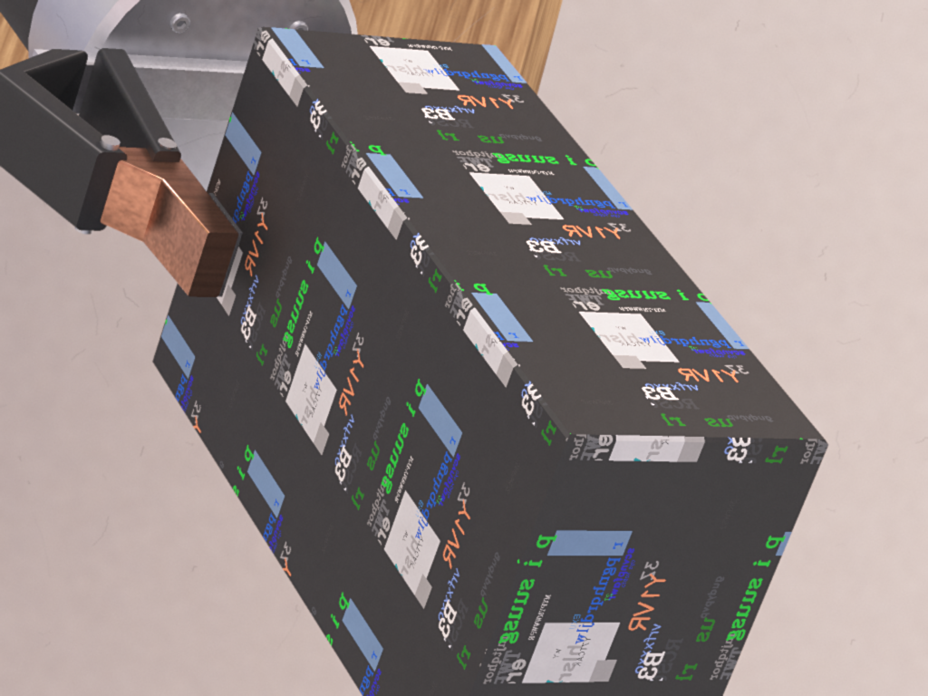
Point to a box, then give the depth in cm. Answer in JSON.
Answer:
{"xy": [477, 387], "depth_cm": 80.1}

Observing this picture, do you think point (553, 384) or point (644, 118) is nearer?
point (553, 384)

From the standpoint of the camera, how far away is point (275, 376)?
0.88m

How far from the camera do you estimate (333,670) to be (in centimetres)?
196.8

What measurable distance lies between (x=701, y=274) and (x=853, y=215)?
91 mm

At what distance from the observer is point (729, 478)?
79.6 cm

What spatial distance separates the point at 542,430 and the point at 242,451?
13.4 cm

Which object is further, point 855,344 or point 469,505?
point 855,344

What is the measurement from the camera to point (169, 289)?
7.008 feet

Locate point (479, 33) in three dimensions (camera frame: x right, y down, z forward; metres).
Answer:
(0.005, -0.101, 1.227)

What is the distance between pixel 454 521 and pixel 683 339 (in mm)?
64

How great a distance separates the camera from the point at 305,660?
1.97m

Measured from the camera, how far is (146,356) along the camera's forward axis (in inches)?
83.03

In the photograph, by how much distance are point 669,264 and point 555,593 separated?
3.71 inches

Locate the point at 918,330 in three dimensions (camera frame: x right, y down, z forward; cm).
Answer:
(24.4, -0.9, 205.0)

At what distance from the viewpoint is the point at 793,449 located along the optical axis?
800mm

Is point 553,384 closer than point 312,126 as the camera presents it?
Yes

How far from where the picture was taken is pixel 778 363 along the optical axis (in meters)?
2.05
